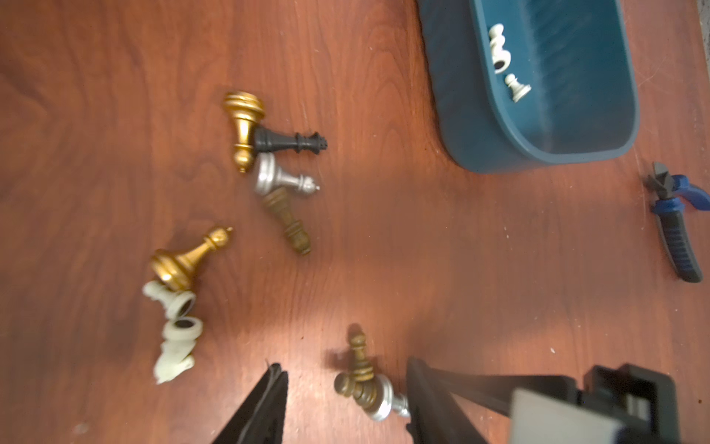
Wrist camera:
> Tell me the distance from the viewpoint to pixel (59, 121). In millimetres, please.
136
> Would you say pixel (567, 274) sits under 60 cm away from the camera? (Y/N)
Y.
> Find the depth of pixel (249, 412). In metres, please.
0.068
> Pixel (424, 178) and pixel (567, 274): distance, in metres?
0.191
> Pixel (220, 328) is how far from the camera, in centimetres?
15.1
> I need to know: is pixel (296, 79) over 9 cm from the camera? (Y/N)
Y.
